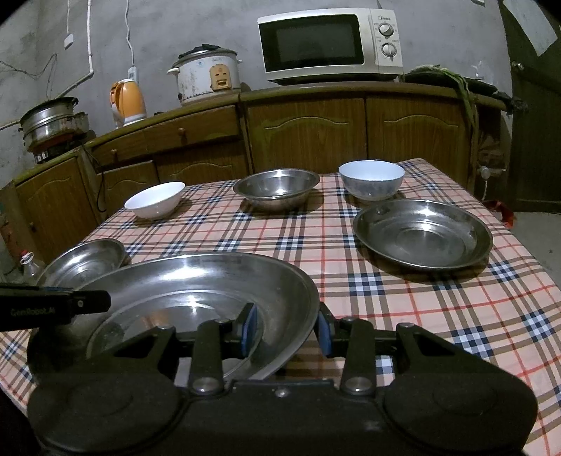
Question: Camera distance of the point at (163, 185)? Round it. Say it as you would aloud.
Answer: Sixty-one centimetres.

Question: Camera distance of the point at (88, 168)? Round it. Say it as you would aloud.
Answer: Ninety-three centimetres.

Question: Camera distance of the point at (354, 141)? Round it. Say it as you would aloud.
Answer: Seventy-four centimetres.

